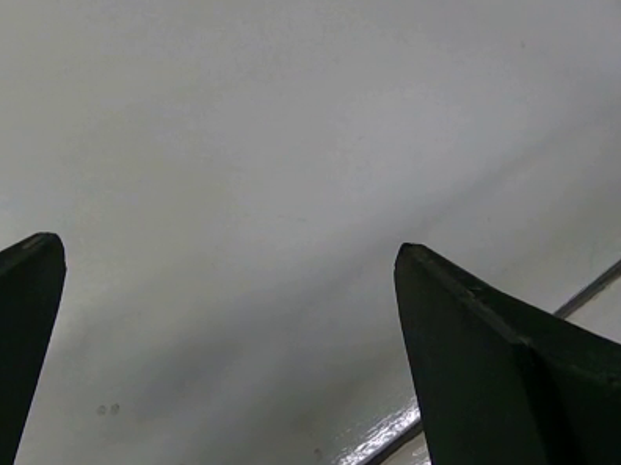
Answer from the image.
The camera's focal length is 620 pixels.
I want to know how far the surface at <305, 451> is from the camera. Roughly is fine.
0.28 metres
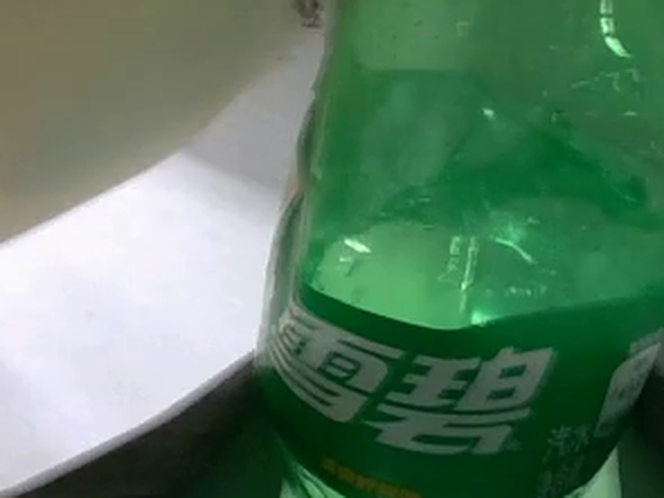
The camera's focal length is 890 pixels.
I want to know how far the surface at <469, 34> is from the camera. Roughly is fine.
0.10 metres
